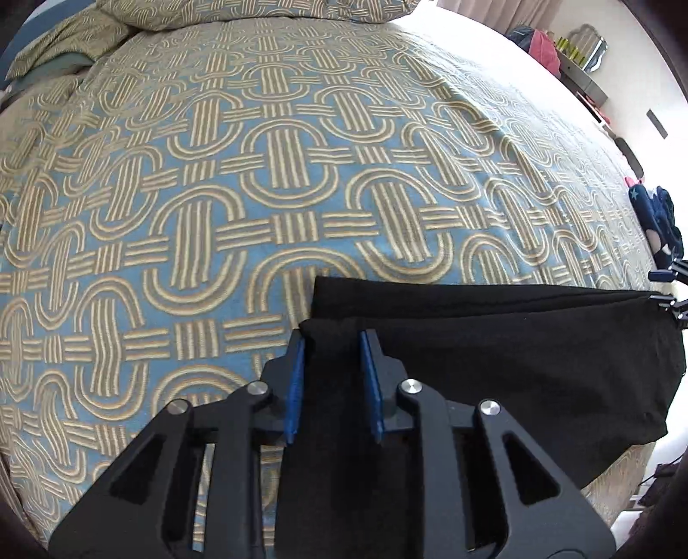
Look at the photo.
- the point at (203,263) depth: 11.5 centimetres
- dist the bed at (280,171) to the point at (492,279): 13.9 centimetres
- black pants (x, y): (494,366)
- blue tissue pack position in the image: blue tissue pack not visible
